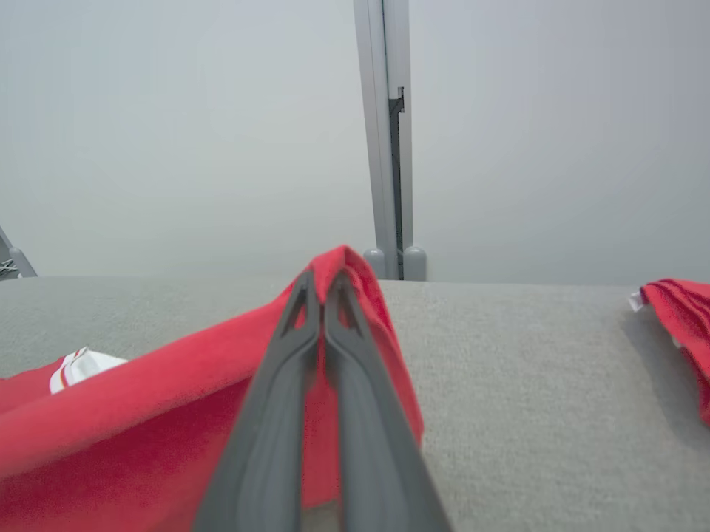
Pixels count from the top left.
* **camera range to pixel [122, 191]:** 67.3 centimetres.
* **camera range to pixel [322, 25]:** 45.9 centimetres.
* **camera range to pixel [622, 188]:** 50.3 centimetres.
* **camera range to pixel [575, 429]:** 20.1 centimetres.
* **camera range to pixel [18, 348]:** 30.3 centimetres.
